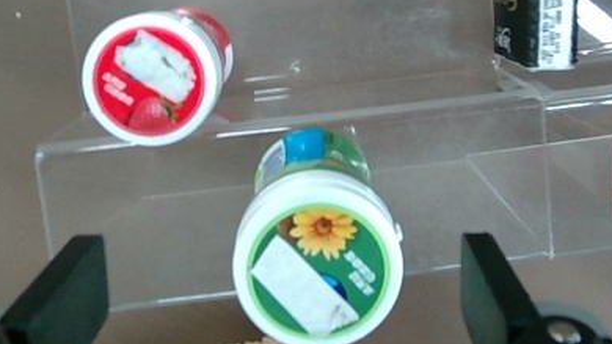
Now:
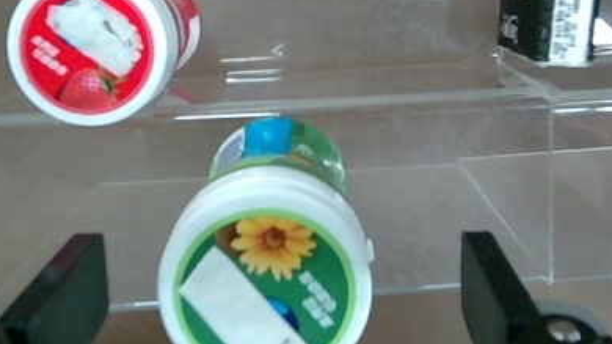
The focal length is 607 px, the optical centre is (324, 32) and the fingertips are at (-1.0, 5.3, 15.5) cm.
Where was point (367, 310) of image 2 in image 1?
[400, 282]
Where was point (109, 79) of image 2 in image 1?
[168, 105]
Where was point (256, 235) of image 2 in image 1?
[309, 225]
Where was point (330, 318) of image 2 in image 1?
[371, 287]
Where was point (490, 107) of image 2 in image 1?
[490, 109]
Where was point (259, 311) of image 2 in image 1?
[315, 285]
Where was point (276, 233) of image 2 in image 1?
[325, 222]
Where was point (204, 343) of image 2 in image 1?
[273, 313]
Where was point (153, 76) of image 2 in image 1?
[205, 100]
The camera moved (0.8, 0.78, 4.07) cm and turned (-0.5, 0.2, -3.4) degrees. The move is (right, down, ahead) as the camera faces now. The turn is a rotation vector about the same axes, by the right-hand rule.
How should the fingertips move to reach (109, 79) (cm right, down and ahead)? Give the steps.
In image 1: (168, 105)
Lens distortion: small
Without the rotation = (168, 105) rotated by (0.5, -0.2, 3.4) degrees = (162, 90)
Disparity in x = 162 - 109 = 53 px
Pixels from centre = 162 - 324 = -162 px
Depth = (focal length * move right - pixels from centre * move ahead) / disparity = (607 * 0.8 - (-162) * 4.07) / 53 = (485.6 - (-659.34)) / 53 = 1144.94 / 53 = 21.6 cm
Right of the camera = (x - centre x) * depth / focal length = (109 - 324) * 21.6 / 607 = -7.7 cm
Down from the camera = (y - centre y) * depth / focal length = (79 - 32) * 21.6 / 607 = 1.7 cm
Offset = (right, down, depth) - fingertips = (-7.7, 1.7, 21.6) - (-1.0, 5.3, 15.5) = (-6.7, -3.6, 6.1) cm
Would closing now pinch that exact spot? no
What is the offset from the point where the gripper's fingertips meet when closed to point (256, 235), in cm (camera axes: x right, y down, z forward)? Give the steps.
In image 1: (309, 225)
Lens distortion: small
Without the rotation = (309, 225) rotated by (0.5, -0.2, 3.4) degrees = (296, 218)
Disparity in x = 296 - 256 = 40 px
Pixels from centre = 296 - 324 = -28 px
Depth = (focal length * move right - pixels from centre * move ahead) / disparity = (607 * 0.8 - (-28) * 4.07) / 40 = (485.6 - (-113.96)) / 40 = 599.56 / 40 = 15.0 cm
Right of the camera = (x - centre x) * depth / focal length = (256 - 324) * 15.0 / 607 = -1.7 cm
Down from the camera = (y - centre y) * depth / focal length = (235 - 32) * 15.0 / 607 = 5.0 cm
Offset = (right, down, depth) - fingertips = (-1.7, 5.0, 15.0) - (-1.0, 5.3, 15.5) = (-0.7, -0.3, -0.5) cm
Would closing now pinch that exact spot? yes
